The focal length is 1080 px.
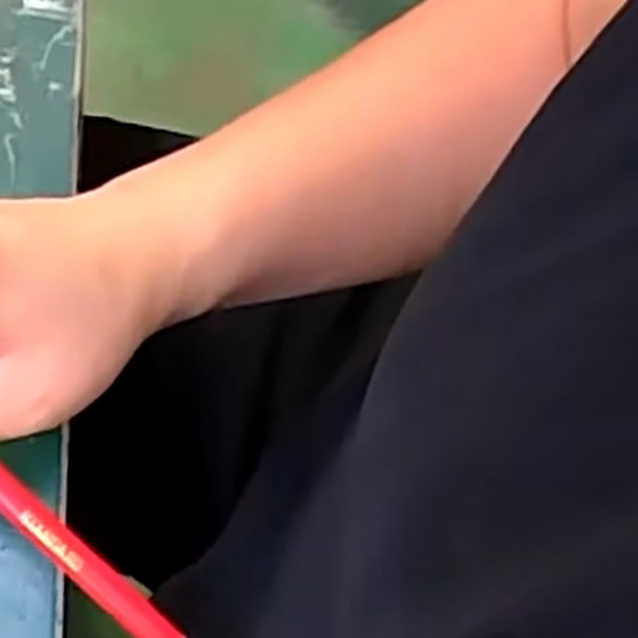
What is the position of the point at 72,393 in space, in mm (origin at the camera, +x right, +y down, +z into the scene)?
(-66, 20, 286)

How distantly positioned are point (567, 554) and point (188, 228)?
0.158m

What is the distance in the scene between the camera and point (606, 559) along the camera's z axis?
190 millimetres

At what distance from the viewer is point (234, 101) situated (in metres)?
1.247

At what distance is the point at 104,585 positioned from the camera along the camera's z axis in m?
0.278

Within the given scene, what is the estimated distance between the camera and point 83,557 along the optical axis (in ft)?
0.909

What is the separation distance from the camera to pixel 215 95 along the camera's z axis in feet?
4.002

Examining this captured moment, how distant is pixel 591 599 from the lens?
0.619 feet

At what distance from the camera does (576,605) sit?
190 millimetres

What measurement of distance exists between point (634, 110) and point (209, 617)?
21.3cm

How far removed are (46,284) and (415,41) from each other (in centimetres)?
16.7

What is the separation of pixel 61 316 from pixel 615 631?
0.162 meters

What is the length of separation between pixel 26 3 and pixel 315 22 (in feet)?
3.341

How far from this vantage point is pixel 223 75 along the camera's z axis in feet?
4.051

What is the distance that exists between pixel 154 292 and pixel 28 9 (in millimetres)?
142

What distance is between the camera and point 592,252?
0.736 feet

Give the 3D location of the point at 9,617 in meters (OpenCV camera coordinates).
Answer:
(-0.088, 0.085, 0.299)

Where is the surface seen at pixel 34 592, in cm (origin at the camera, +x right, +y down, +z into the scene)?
(-8.2, 7.9, 30.2)
